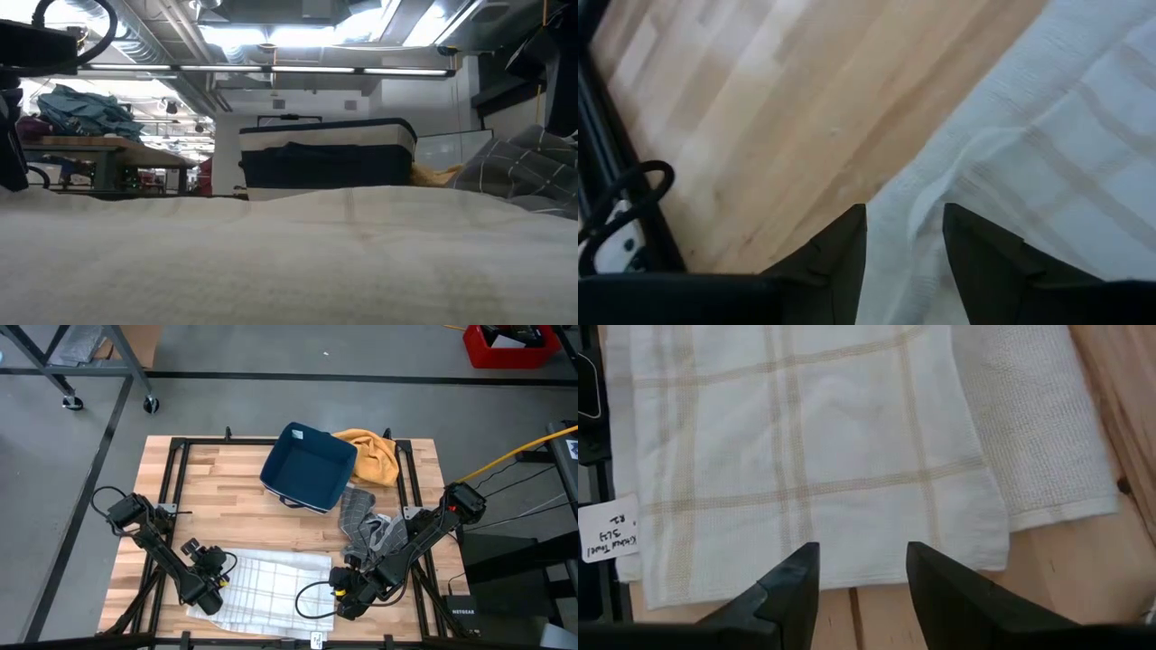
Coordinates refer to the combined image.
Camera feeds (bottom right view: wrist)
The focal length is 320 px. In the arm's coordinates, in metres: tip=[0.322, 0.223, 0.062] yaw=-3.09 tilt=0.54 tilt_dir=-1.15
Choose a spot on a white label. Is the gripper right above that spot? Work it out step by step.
White label: at (607, 529)
Going straight down, the gripper lands at: (881, 555)
Gap right in the picture ~ -0.172 m
Gap up in the picture ~ 0.014 m
Picture right, in the arm's axes = (cos(yaw), sin(yaw)) = (cos(-3.09), sin(-3.09)) = (-0.999, -0.052)
Picture up, in the arm's axes = (-sin(yaw), cos(yaw)) = (0.052, -0.999)
Move = gap right * picture right + gap up * picture up = -0.172 * (-0.999, -0.052) + 0.014 * (0.052, -0.999) = (0.173, -0.005) m
Goal = tip + move = (0.322, 0.223) + (0.173, -0.005) = (0.495, 0.218) m
Distance to move = sqrt(0.173**2 + (-0.005)**2) = 0.173 m
Lined up (within 0.02 m)? 0.173 >= 0.02, so no
